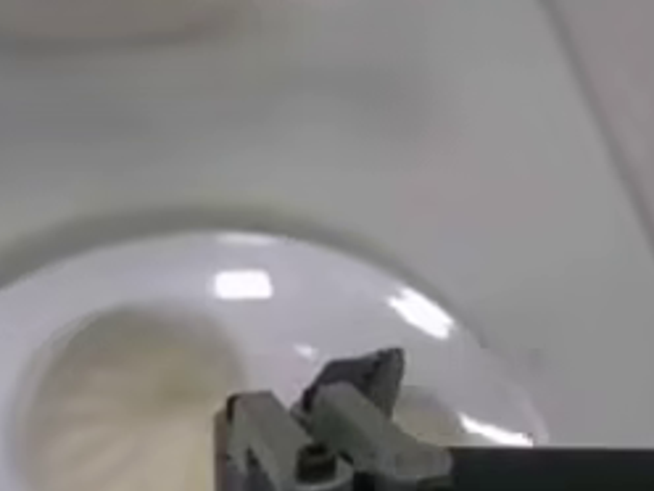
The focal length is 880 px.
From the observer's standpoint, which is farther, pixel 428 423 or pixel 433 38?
pixel 433 38

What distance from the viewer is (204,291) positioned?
38.4 cm

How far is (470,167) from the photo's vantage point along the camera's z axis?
49.4cm

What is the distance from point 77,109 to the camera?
418 millimetres

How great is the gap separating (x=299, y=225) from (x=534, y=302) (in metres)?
0.136

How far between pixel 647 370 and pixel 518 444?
4.62 inches

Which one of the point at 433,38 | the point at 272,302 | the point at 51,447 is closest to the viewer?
the point at 51,447

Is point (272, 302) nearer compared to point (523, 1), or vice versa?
point (272, 302)

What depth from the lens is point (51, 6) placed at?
0.385 meters

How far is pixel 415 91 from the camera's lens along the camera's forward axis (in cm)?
49.9

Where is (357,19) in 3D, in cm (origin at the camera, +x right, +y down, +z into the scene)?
(1.8, -12.9, 50.1)

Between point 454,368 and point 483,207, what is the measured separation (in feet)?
0.357

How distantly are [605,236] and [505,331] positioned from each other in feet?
0.344

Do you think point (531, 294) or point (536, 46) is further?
point (536, 46)

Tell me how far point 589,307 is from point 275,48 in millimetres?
224

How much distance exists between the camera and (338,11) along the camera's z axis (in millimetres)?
499

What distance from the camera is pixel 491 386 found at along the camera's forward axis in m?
0.420

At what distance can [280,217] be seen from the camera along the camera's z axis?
1.429 feet

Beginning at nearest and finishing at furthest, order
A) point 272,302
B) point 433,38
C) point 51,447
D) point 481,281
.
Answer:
1. point 51,447
2. point 272,302
3. point 481,281
4. point 433,38

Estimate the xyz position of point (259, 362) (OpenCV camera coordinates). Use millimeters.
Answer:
(-26, 49, 392)

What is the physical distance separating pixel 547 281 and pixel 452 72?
137mm

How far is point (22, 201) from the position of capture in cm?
39.4

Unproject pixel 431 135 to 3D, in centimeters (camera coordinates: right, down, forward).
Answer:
(5.9, -6.1, 49.1)
